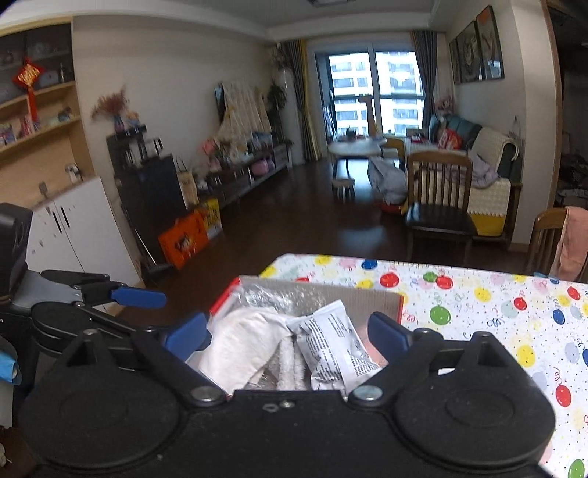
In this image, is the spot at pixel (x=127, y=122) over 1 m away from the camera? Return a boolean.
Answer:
True
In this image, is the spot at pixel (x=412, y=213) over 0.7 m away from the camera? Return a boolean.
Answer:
True
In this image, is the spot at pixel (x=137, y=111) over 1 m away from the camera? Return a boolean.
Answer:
True
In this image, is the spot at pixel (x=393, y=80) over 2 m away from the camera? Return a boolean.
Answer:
True
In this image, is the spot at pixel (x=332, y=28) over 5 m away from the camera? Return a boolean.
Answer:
False
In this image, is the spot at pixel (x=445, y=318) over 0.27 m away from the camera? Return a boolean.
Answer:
True
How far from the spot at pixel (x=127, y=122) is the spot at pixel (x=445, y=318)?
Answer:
Approximately 2.46 m.
